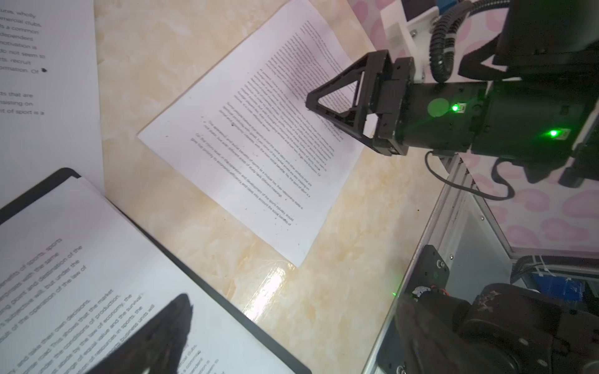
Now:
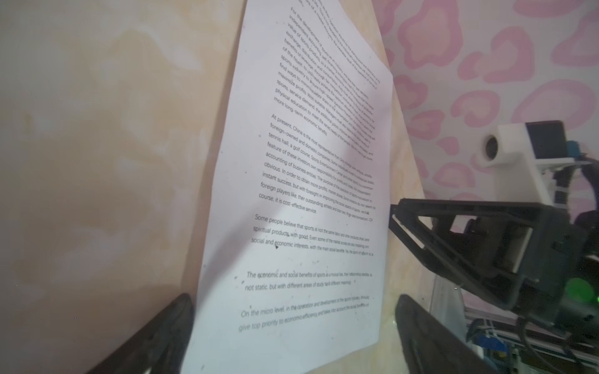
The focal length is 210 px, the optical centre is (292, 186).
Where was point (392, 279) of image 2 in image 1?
[360, 177]
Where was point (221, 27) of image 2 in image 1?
[197, 19]
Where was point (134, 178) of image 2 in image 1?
[164, 84]
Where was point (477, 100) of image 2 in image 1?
hidden
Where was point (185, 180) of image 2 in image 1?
[185, 87]
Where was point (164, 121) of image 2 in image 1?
[174, 62]
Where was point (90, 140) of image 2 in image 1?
[148, 69]
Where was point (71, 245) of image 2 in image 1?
[145, 104]
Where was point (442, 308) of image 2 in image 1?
[453, 229]
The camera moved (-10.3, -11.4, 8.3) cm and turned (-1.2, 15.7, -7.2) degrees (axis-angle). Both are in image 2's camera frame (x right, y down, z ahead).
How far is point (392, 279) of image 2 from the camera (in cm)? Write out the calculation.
In image 1: (360, 177)
Lens distortion: small, but non-square pixels can throw off triangulation
Depth by eye: about 24.6 cm
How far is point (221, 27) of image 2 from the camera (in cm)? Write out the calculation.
In image 1: (197, 19)
Lens distortion: small, but non-square pixels can throw off triangulation
Depth by eye: about 11.1 cm
